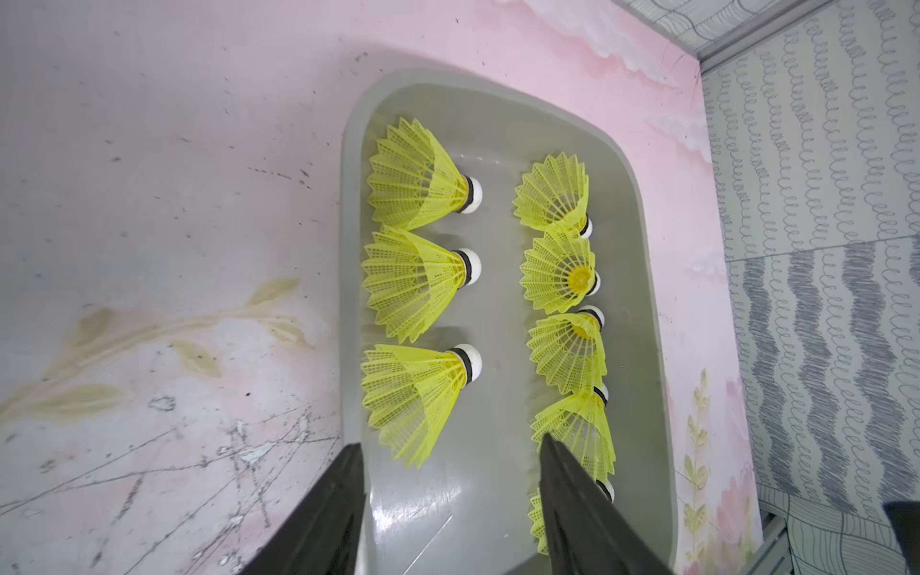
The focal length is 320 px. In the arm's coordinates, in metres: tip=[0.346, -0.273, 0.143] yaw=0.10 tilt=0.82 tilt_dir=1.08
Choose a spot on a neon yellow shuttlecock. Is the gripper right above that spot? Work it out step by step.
Neon yellow shuttlecock: pixel (413, 380)
Going straight down, the gripper lands at: (349, 399)
Error right in the picture ≈ 0.018 m
Error up in the picture ≈ 0.014 m
Picture right, in the arm's axes = (cos(yaw), sin(yaw)) = (cos(0.10), sin(0.10)) = (0.995, 0.100)
Picture up, in the arm's axes = (-sin(yaw), cos(yaw)) = (-0.100, 0.995)
Move = error right · picture right + error up · picture up = 0.018 · (0.995, 0.100) + 0.014 · (-0.100, 0.995) = (0.017, 0.016) m
Goal = tip + move = (0.346, -0.273) + (0.017, 0.016) = (0.363, -0.257) m
Distance to move = √(0.017² + 0.016²) = 0.023 m
Lined up (within 0.02 m)? 0.023 ≥ 0.02, so no
